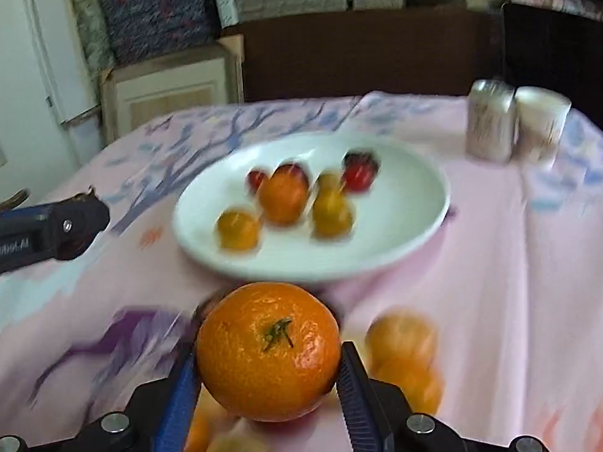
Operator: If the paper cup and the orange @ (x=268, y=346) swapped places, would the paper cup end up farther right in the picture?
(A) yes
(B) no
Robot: B
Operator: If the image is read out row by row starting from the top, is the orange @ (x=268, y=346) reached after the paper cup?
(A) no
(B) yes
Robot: B
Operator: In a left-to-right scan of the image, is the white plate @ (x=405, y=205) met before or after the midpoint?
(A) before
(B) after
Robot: B
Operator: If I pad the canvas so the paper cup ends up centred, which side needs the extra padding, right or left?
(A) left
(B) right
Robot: B
